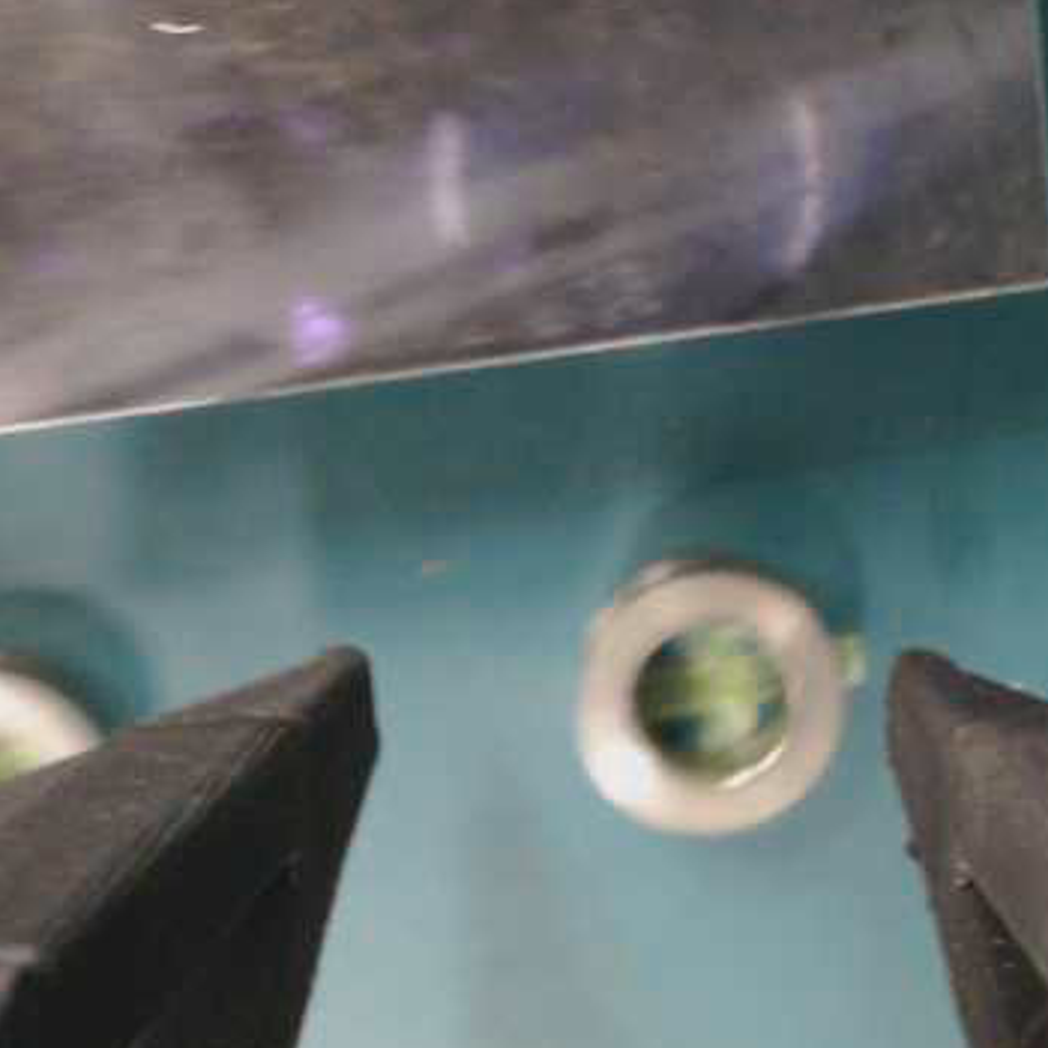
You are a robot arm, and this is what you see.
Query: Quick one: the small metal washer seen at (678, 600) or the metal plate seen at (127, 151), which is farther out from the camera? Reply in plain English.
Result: The small metal washer sits farther back.
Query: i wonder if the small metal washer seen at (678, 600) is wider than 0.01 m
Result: yes
